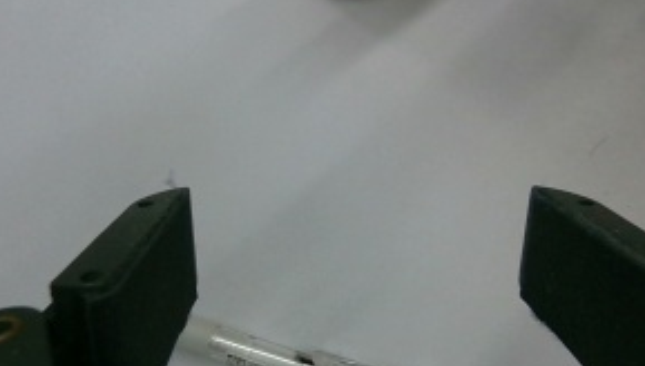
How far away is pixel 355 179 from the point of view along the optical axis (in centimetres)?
20.6

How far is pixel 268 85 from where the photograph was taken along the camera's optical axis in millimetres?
223

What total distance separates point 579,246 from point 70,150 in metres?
0.196

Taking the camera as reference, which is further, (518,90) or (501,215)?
(518,90)

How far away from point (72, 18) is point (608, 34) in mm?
268

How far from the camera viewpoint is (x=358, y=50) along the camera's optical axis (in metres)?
0.233

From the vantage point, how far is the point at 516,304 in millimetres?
188

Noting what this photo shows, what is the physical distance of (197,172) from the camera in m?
0.204

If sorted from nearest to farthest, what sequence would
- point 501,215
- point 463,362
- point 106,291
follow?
1. point 106,291
2. point 463,362
3. point 501,215

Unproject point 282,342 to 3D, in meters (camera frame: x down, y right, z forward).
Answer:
(0.059, -0.015, 0.178)

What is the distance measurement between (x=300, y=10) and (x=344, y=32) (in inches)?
1.02

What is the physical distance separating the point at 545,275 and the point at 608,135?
161 mm

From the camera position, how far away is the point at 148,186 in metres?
0.200

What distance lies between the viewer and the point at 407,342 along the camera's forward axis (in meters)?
0.180

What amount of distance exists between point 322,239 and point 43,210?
113mm

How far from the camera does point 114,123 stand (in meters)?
0.211

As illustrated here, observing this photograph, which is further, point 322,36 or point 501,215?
point 322,36

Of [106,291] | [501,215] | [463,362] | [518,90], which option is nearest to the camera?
[106,291]

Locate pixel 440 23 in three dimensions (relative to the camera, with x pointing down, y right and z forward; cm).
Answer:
(-8.0, 5.9, 24.3)

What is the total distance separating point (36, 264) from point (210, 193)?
0.072 metres

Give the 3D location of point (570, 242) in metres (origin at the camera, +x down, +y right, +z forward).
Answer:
(0.011, 0.044, 0.086)

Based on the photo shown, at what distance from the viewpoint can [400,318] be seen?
0.184 metres

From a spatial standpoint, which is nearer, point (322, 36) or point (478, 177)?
point (478, 177)
